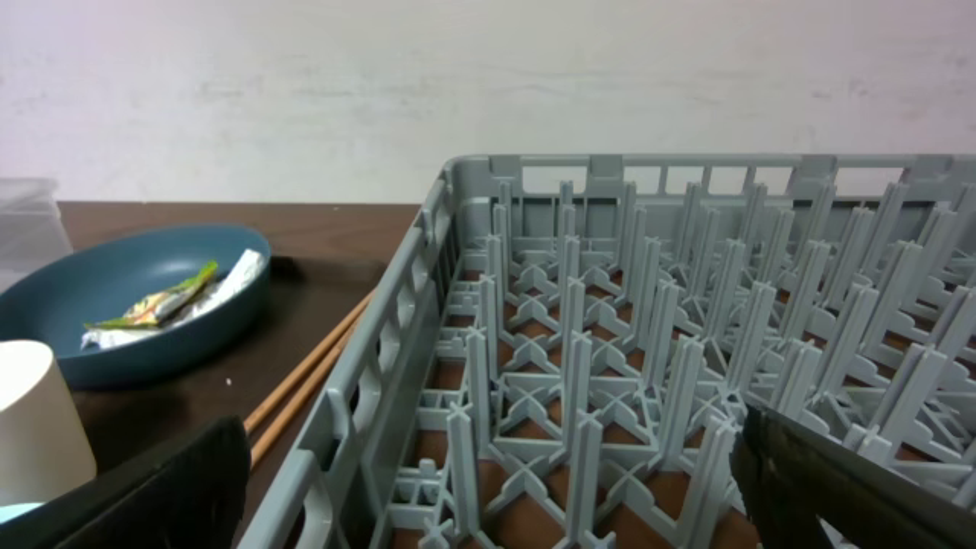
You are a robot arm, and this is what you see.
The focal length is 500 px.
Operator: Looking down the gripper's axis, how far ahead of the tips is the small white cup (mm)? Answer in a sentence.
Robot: Looking down the gripper's axis, the fingertips are behind the small white cup by 116 mm.
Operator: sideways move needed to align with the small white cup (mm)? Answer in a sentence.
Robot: Measured left/right from the fingertips, the small white cup sits 223 mm to the left.
